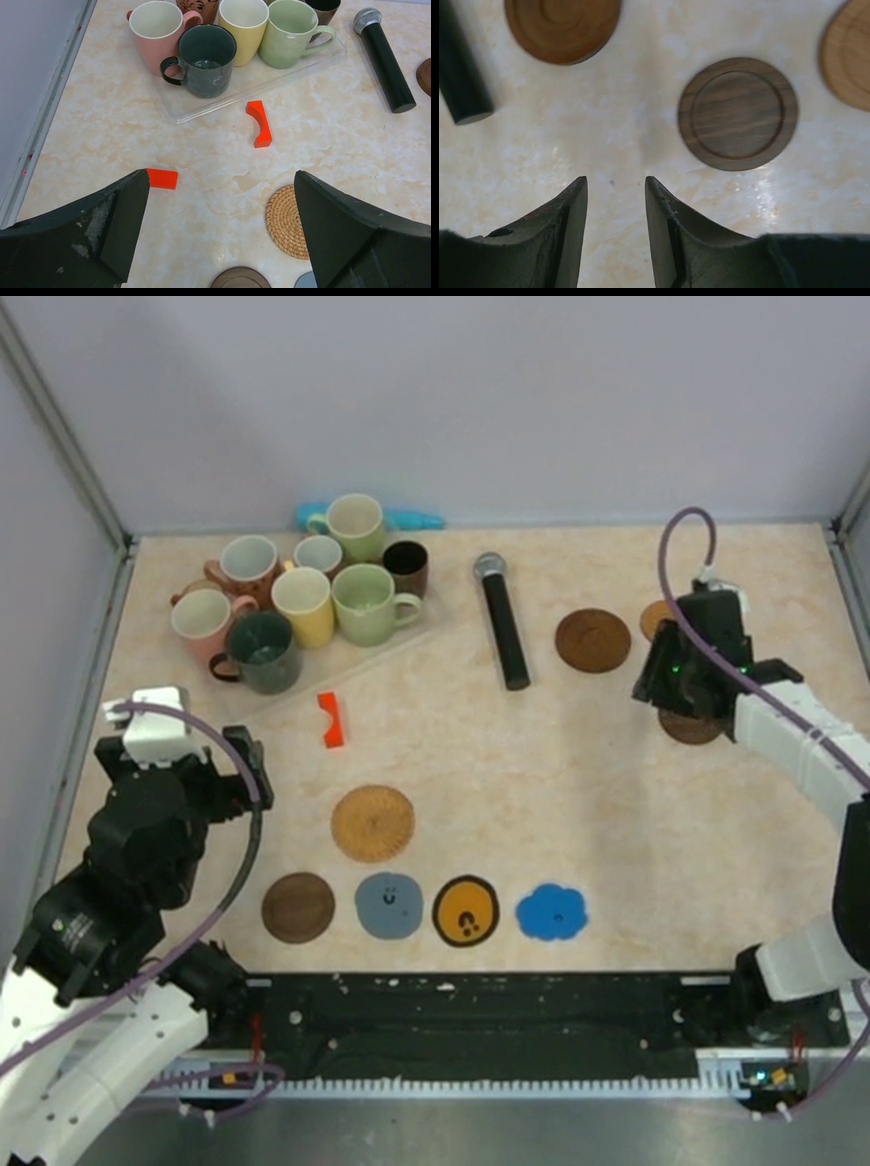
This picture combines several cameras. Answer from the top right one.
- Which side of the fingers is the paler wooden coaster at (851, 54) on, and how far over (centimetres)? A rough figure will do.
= 17 to the right
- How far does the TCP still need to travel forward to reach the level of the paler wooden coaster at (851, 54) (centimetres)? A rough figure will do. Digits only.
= 9
